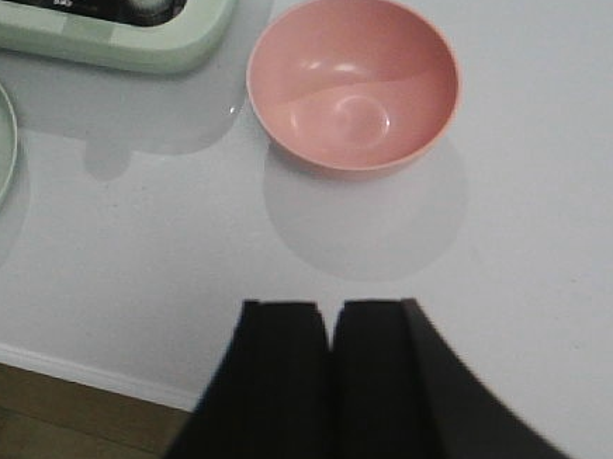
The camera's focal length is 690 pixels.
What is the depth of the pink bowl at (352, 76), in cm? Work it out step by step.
Actual span ≈ 13.4 cm
Opposite edges: (248, 83), (459, 83)
Span in pixels = 459 − 248 = 211 px
Depth = focal length × actual span / span in pixels = 690 × 13.4 / 211 = 43.8 cm
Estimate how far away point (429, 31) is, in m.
0.455
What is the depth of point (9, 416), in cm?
104.8
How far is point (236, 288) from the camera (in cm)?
42.5
